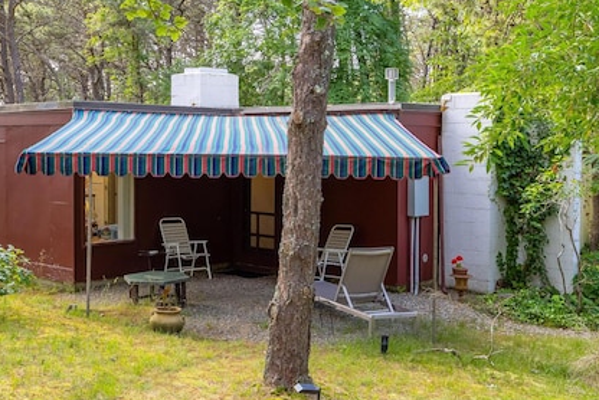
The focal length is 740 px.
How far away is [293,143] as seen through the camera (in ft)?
19.1

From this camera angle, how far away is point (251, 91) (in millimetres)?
19959

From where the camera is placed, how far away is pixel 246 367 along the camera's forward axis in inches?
266

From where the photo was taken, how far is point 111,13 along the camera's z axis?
20200 mm

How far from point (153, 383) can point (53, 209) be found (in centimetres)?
536

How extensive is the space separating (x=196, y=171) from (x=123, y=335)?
2.15 metres

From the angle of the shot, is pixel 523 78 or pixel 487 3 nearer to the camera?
pixel 523 78

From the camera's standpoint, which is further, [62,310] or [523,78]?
[62,310]

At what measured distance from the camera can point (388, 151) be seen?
929 centimetres

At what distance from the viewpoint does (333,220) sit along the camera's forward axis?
11.8m

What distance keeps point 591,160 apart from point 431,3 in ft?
11.3

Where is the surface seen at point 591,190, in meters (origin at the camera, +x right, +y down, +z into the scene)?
(4.16, -0.14, 10.98)

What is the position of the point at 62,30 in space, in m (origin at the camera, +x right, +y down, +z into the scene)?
(-7.28, -5.20, 22.24)

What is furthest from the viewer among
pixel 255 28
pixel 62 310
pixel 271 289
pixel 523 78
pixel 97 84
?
pixel 97 84

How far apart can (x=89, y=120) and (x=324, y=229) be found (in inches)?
162

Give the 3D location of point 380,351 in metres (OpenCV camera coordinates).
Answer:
(0.80, 1.51, 7.54)

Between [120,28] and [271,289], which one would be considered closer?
[271,289]

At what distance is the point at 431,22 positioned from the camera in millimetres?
25763

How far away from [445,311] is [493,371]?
9.96 feet

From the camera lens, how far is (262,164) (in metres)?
9.11

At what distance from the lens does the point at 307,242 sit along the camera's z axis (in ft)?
19.1

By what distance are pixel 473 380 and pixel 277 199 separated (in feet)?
20.7

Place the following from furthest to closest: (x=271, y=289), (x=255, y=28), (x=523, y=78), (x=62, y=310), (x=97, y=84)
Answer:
1. (x=97, y=84)
2. (x=255, y=28)
3. (x=271, y=289)
4. (x=62, y=310)
5. (x=523, y=78)
